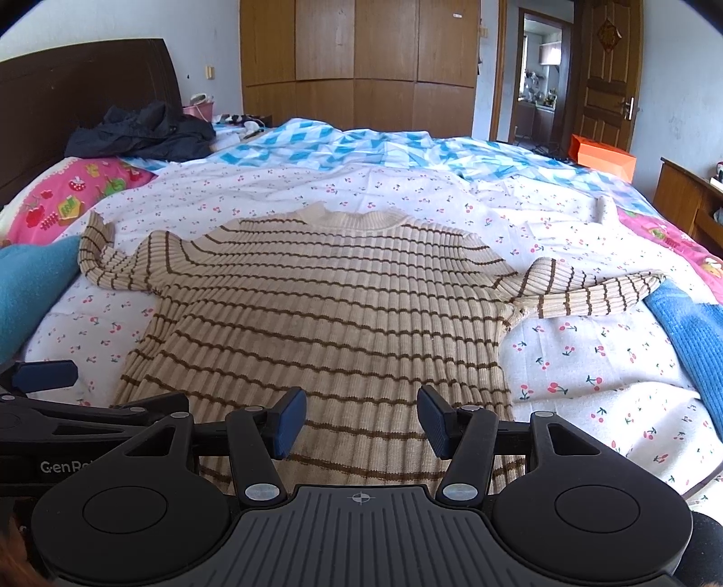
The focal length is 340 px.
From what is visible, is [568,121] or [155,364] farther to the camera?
[568,121]

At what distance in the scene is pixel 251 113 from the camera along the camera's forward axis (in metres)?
2.075

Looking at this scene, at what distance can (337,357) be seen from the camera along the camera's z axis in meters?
0.271

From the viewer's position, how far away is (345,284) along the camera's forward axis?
35.0 centimetres

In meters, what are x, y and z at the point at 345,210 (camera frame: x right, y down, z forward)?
(-0.026, -0.164, 0.523)

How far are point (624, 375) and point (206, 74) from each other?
2.294 metres

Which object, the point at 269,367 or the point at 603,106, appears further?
the point at 603,106

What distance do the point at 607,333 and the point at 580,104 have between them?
304.9cm

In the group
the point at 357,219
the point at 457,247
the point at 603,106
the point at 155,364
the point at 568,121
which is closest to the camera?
the point at 155,364

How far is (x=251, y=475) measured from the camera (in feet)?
0.201

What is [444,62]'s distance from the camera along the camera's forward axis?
1.740 meters

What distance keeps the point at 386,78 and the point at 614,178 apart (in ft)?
5.465

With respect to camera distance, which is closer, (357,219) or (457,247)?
(457,247)

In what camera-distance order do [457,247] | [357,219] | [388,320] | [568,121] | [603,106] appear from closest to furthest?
[388,320], [457,247], [357,219], [603,106], [568,121]

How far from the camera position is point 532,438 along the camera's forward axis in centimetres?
7.6

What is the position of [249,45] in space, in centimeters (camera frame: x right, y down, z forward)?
(-79.1, -189.4, 173.0)

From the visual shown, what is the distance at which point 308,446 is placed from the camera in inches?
8.25

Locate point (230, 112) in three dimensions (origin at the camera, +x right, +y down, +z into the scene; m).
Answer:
(-0.907, -1.390, 1.916)

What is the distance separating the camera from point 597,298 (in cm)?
31.8

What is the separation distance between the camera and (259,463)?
2.59 inches

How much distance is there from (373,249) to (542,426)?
1.148 ft

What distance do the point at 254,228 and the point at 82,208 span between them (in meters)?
0.446

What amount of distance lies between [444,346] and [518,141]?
4.394m
